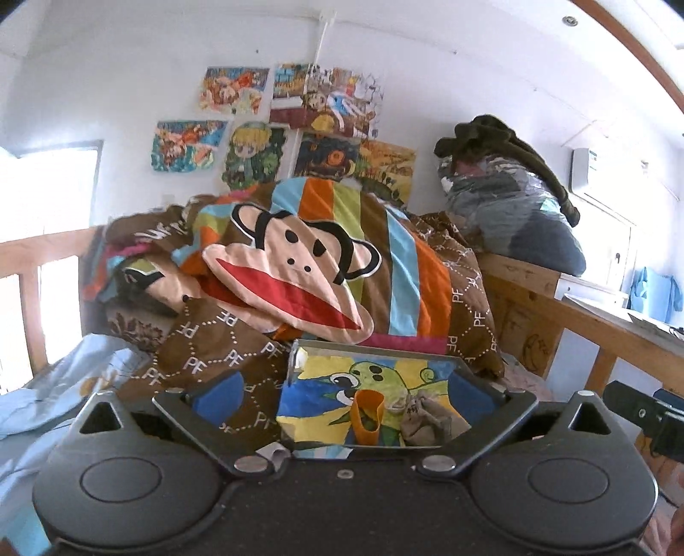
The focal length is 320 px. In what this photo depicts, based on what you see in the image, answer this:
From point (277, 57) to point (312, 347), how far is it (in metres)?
1.38

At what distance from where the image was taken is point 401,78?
126.8 cm

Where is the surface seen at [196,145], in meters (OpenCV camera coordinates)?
(-0.696, -0.691, 1.260)

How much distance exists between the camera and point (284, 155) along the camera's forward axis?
4.312 feet

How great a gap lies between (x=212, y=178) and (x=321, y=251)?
0.96 meters

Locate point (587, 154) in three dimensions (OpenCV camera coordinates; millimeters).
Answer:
(1329, -768, 1257)

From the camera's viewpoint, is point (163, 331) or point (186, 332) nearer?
point (186, 332)

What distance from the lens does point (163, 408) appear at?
0.251 feet

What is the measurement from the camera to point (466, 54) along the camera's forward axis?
1.24 m

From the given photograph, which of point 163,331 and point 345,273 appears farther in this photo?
point 345,273

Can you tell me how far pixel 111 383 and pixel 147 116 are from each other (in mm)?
1449

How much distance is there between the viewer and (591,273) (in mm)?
1560

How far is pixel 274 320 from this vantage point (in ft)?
1.94

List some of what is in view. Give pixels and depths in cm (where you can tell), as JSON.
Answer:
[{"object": "orange band", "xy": [367, 417]}, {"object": "monkey-face quilt", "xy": [299, 274], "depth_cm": 61.3}, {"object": "painted tray", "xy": [299, 368], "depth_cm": 56.0}, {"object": "crumpled beige cloth", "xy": [423, 421], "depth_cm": 44.6}]

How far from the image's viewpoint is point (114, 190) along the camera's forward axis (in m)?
1.26

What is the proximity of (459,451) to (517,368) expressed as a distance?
834 mm

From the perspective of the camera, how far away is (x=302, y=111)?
4.134 feet

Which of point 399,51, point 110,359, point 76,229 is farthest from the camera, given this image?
point 399,51
